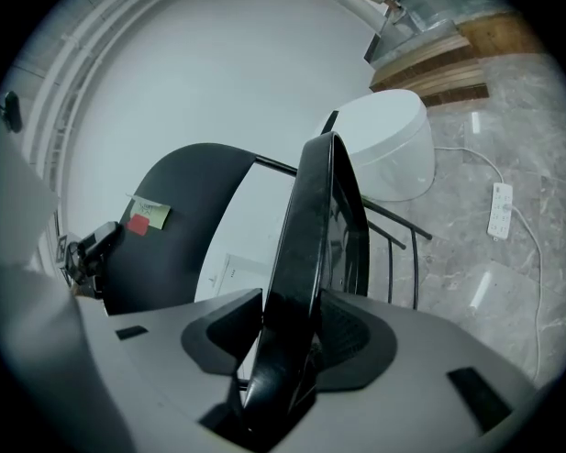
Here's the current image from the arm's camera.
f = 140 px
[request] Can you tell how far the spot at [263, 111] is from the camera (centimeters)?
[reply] Maybe 79.9 cm.
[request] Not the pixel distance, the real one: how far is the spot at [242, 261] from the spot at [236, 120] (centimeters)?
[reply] Roughly 92.9 cm.
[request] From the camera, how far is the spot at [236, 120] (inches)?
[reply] It's 30.7 in away.
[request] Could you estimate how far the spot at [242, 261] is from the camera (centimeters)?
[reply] Depth: 77.5 cm.
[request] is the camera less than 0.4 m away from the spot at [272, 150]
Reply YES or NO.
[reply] NO
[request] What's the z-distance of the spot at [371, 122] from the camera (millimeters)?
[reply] Close to 411 mm.
